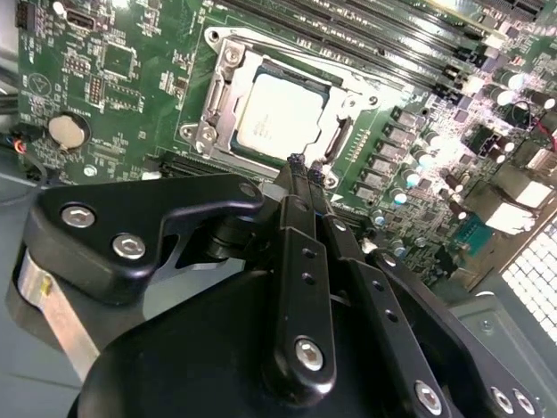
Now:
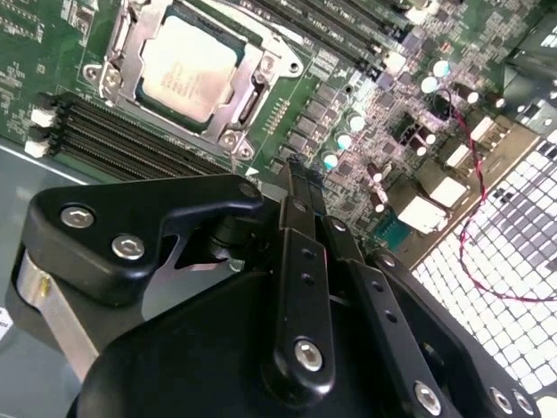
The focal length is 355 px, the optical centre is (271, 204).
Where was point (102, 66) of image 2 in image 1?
[198, 125]
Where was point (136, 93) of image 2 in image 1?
[231, 144]
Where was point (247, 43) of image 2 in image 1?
[331, 86]
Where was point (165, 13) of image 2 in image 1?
[256, 72]
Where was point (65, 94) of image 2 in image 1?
[166, 154]
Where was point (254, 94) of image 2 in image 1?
[338, 129]
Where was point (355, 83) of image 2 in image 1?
[430, 105]
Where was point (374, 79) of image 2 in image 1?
[455, 103]
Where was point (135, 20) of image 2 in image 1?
[228, 82]
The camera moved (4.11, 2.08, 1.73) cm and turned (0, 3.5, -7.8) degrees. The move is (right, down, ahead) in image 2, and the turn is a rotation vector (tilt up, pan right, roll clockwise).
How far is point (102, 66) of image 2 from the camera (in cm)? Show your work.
Same point in image 1: (198, 125)
Lens distortion: small
Without the rotation = (198, 125) rotated by (0, -3.5, 7.8) degrees = (187, 113)
Disparity in x = 187 − 102 = 85 px
Pixels from centre = 187 − 271 = -84 px
Depth = (focal length × move right − pixels from centre × move ahead) ÷ disparity = (355 × 4.11 − (-84) × 1.73) ÷ 85 = (1459.05 − (-145.32)) ÷ 85 = 1604.37 ÷ 85 = 18.9 cm
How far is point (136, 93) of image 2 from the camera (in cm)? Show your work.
Same point in image 1: (231, 144)
Lens distortion: small
Without the rotation = (231, 144) rotated by (0, -3.5, 7.8) degrees = (218, 137)
Disparity in x = 218 − 136 = 82 px
Pixels from centre = 218 − 271 = -53 px
Depth = (focal length × move right − pixels from centre × move ahead) ÷ disparity = (355 × 4.11 − (-53) × 1.73) ÷ 82 = (1459.05 − (-91.69)) ÷ 82 = 1550.74 ÷ 82 = 18.9 cm
